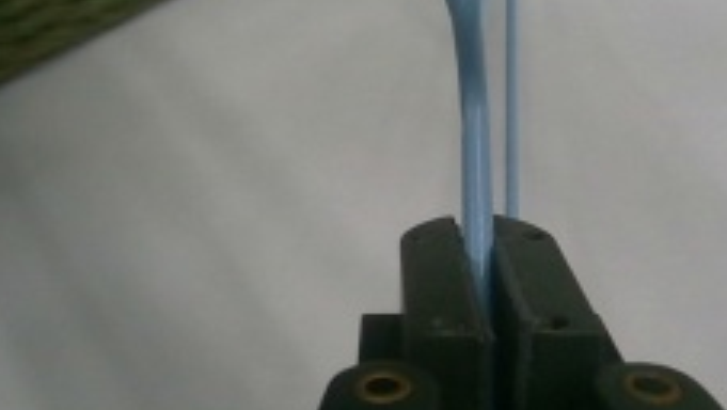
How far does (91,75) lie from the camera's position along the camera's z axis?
316mm

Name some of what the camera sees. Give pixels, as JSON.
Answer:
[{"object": "blue wire", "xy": [472, 104]}]

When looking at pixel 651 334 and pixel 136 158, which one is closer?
pixel 651 334

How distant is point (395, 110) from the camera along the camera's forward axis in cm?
28.1

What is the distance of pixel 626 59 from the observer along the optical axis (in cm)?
27.5

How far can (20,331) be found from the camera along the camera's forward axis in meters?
0.258

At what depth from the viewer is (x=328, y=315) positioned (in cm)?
24.1

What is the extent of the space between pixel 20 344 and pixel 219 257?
0.077m

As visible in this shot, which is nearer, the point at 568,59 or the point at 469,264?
the point at 469,264

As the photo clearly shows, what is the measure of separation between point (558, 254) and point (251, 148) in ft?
0.658

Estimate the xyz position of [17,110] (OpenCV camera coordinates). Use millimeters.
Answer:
(-149, -40, 311)

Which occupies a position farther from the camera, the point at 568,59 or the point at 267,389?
the point at 568,59

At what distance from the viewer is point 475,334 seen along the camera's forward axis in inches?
3.09

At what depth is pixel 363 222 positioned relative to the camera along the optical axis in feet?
0.846

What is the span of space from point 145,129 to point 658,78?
20.8 centimetres

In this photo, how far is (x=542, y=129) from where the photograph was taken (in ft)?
0.869

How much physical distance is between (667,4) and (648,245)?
0.113 metres

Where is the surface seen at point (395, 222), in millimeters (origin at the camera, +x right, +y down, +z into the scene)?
(12, 7, 256)
